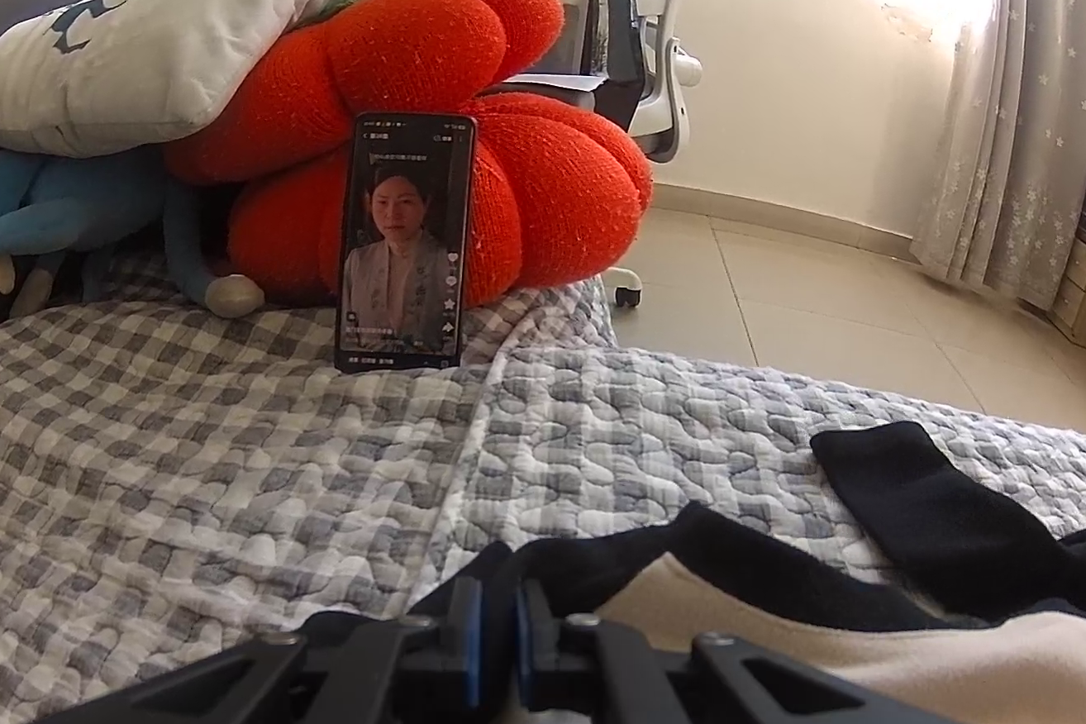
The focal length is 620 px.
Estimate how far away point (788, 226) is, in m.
1.917
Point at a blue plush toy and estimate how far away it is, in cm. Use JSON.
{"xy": [31, 221], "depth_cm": 35.5}
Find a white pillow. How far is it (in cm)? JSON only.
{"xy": [155, 39], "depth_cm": 29.6}
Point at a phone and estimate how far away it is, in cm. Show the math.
Position in the image: (407, 241)
Edge pixels: (342, 238), (467, 247)
Size in pixels = sqrt((467 - 342)^2 + (247 - 238)^2) = 125 px
True size ≈ 7.4 cm
Depth = focal length * true size / size in pixels = 620 * 7.4 / 125 = 36.7 cm
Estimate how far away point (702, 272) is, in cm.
154.5
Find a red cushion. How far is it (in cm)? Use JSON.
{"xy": [499, 202], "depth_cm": 36.7}
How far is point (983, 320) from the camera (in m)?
1.511
